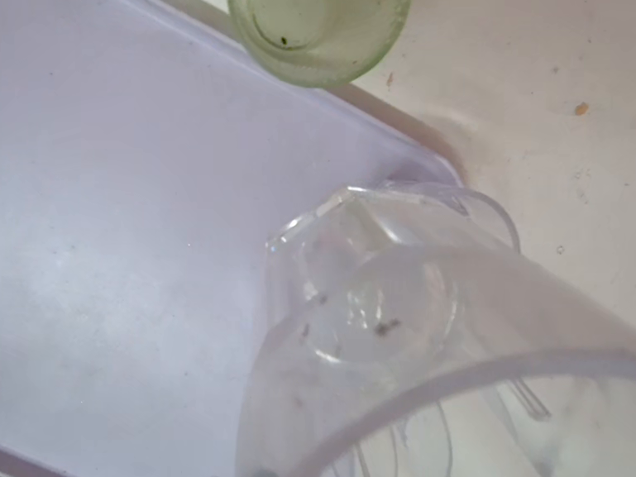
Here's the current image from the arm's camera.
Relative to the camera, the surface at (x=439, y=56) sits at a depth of 31.1 cm.
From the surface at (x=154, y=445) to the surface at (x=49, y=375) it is 7.5 cm.
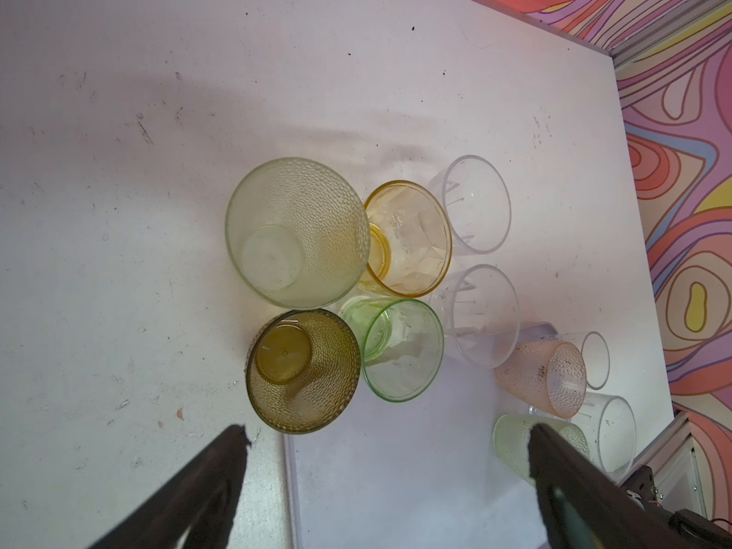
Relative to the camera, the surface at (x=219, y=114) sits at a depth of 26.2 cm.
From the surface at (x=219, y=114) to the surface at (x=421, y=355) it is 25.3 cm.
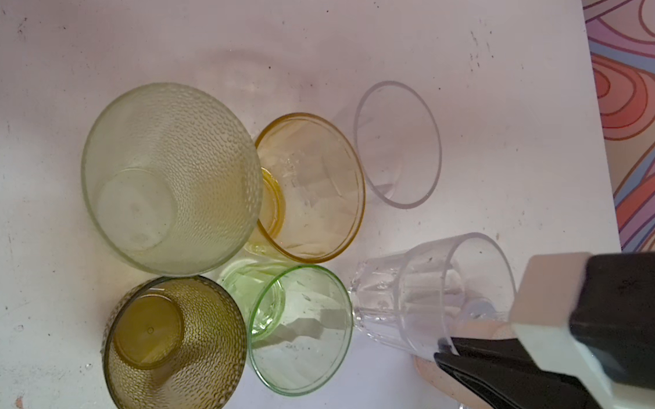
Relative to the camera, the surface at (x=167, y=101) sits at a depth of 17.0 cm.
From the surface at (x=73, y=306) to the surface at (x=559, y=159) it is 62.5 cm.
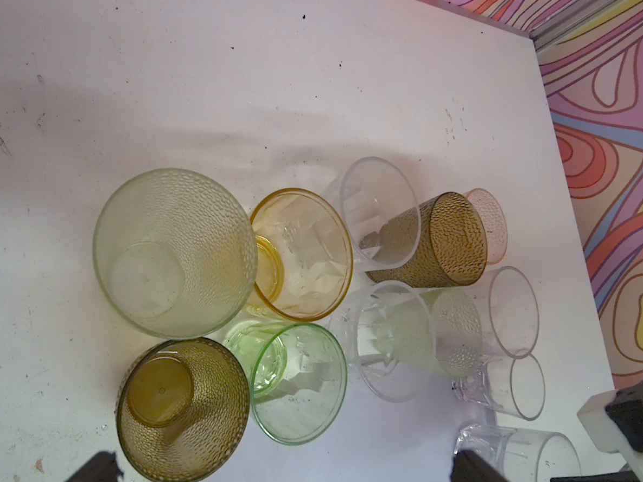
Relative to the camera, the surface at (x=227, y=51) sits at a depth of 34.1 cm.
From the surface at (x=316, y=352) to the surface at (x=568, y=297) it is 55.4 cm.
